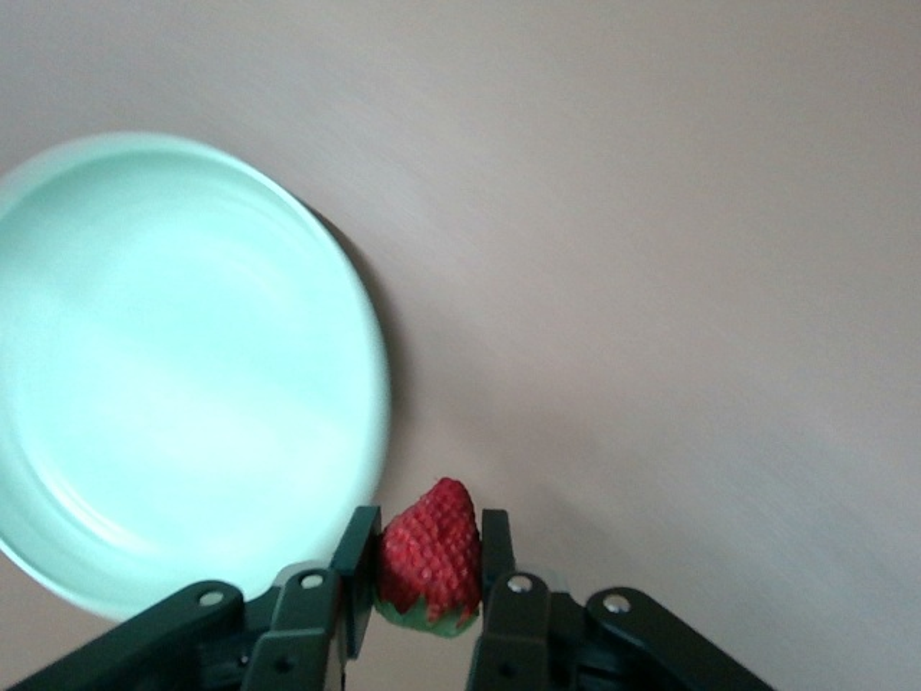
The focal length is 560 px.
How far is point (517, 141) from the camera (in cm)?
22.9
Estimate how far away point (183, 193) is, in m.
0.236
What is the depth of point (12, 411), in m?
0.248
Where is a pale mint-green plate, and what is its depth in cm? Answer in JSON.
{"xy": [174, 362], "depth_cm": 24.6}
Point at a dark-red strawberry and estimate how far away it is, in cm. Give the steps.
Pixel: (433, 559)
Endpoints: (429, 490), (429, 632)
Apparent size = 632 - 490 = 142 px
Actual size ~ 3.5 cm
Distance = focal length * actual size / apparent size = 560 * 3.5 / 142 = 13.8 cm
